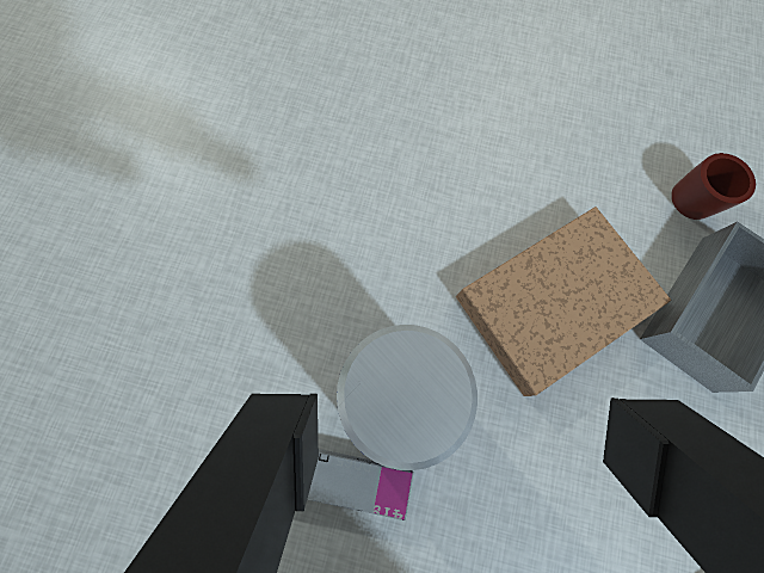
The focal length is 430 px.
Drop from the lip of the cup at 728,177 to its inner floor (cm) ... 3.0cm
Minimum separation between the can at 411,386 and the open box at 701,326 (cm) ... 16.9cm
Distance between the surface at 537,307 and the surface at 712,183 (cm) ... 21.1cm
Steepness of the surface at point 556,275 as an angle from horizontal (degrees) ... 0 degrees
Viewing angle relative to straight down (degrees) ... 16 degrees
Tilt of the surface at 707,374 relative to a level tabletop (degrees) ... 90 degrees
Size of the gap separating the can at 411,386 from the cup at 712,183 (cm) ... 26.1cm
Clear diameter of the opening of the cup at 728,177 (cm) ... 3.6cm
